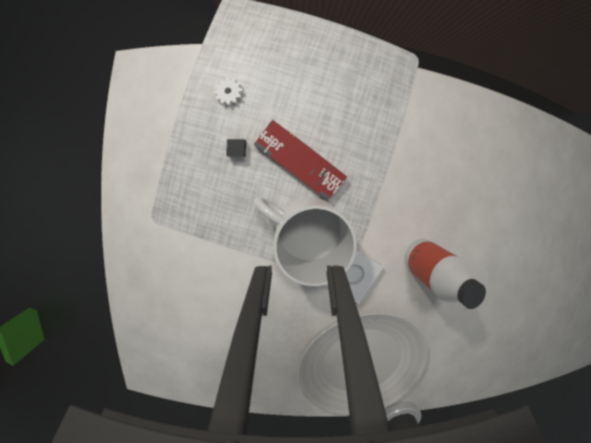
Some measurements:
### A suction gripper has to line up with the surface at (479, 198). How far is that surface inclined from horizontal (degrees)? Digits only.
0

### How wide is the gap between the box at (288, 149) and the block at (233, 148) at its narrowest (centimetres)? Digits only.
1.1

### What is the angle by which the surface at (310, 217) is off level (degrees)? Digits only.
0

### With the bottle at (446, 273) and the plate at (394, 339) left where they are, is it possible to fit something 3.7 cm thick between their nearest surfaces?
yes

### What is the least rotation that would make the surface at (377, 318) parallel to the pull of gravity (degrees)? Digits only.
59

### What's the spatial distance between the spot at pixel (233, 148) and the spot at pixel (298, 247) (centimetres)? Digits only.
15.3

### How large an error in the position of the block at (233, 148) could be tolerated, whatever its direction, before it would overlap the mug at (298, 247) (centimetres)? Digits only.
5.5

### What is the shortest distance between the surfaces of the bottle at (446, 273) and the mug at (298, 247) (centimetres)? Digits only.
9.8

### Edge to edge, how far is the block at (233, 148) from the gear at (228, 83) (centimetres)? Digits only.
4.5

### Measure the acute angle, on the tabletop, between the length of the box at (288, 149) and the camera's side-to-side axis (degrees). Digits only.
37

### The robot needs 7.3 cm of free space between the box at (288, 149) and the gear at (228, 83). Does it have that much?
no

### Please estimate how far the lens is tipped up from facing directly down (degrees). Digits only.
11

